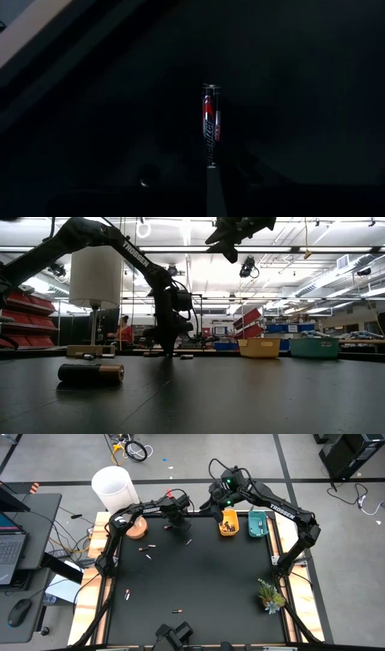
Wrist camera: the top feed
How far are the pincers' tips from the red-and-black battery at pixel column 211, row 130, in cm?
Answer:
1.5 cm
